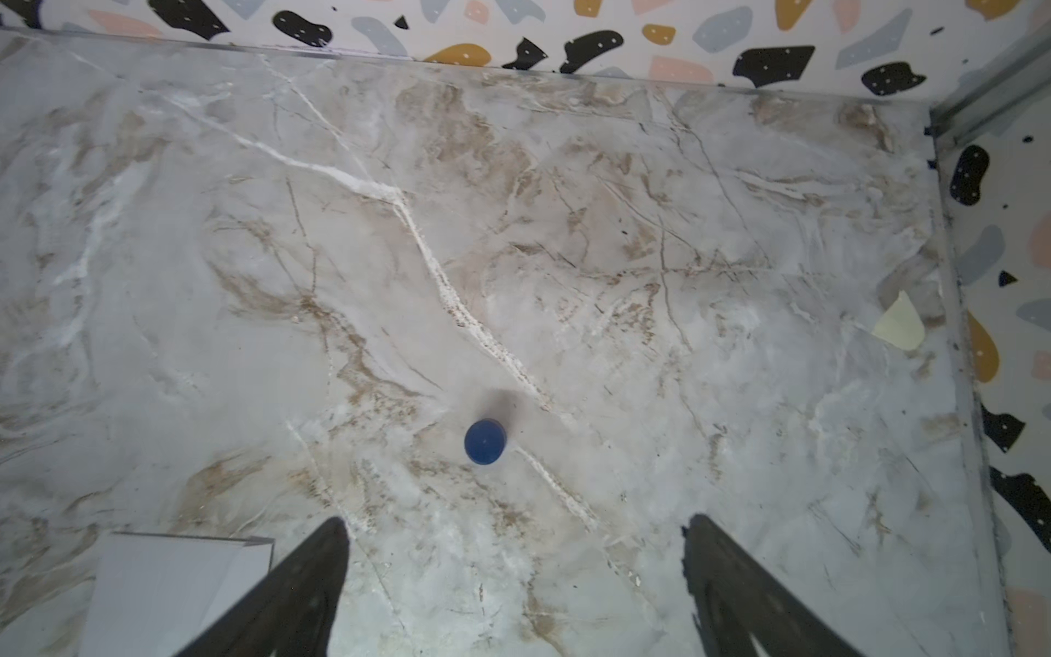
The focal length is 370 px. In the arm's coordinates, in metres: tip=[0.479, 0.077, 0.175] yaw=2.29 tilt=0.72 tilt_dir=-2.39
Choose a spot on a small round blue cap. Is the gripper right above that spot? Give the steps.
Small round blue cap: pixel (484, 441)
Spot straight below the gripper: (522, 468)
Error right in the picture ~ -0.023 m
Error up in the picture ~ 0.018 m
Picture right, in the arm's axes = (cos(yaw), sin(yaw)) = (cos(2.29), sin(2.29)) = (-0.659, 0.752)
Picture up, in the arm's axes = (-sin(yaw), cos(yaw)) = (-0.752, -0.659)
Move = error right * picture right + error up * picture up = -0.023 * (-0.659, 0.752) + 0.018 * (-0.752, -0.659) = (0.002, -0.029) m
New position = tip + move = (0.479, 0.077) + (0.002, -0.029) = (0.481, 0.048) m
Length of the move = sqrt(0.002**2 + (-0.029)**2) = 0.029 m
Lined up (within 0.02 m)? 0.029 >= 0.02, so no
